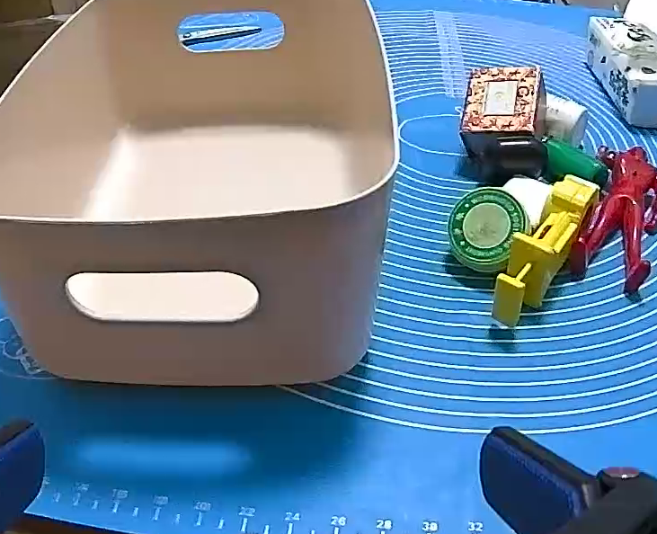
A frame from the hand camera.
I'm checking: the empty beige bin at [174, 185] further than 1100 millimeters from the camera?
nope
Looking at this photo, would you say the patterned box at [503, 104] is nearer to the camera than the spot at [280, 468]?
nope
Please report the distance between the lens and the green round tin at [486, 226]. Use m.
0.376 meters
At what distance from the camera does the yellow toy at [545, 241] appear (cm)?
35.7 centimeters
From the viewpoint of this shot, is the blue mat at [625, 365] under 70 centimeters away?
yep
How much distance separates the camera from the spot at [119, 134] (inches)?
19.5 inches
